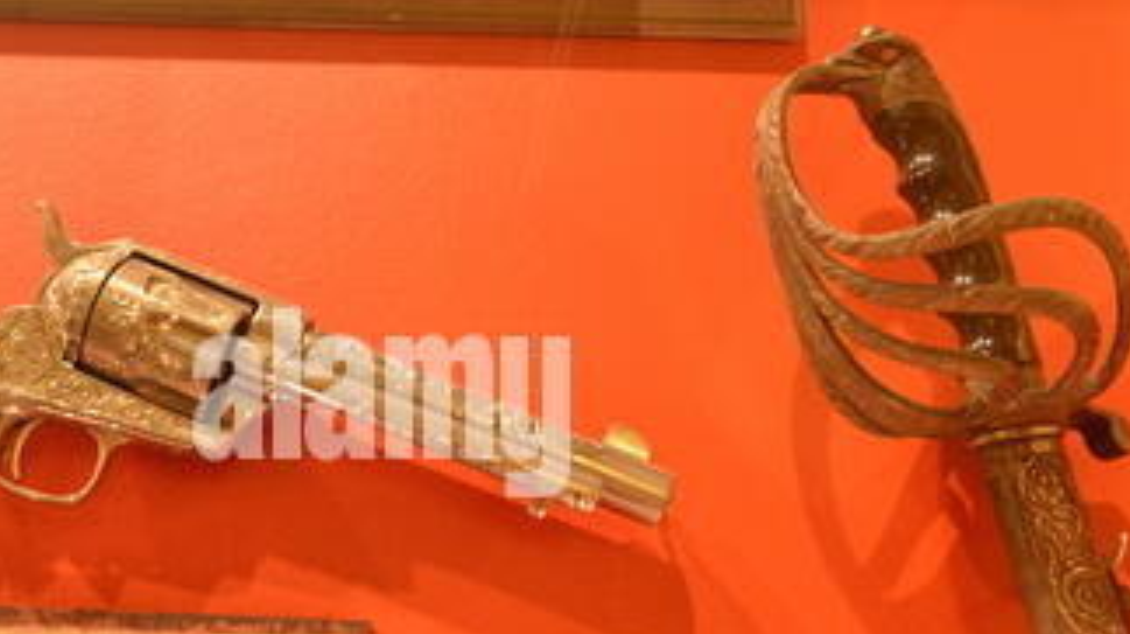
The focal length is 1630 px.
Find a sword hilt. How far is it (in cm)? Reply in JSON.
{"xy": [946, 250], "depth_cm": 42.3}
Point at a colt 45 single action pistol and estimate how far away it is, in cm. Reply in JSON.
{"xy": [127, 390], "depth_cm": 45.8}
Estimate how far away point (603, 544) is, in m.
0.471
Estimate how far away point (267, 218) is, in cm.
50.2
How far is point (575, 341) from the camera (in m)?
0.490
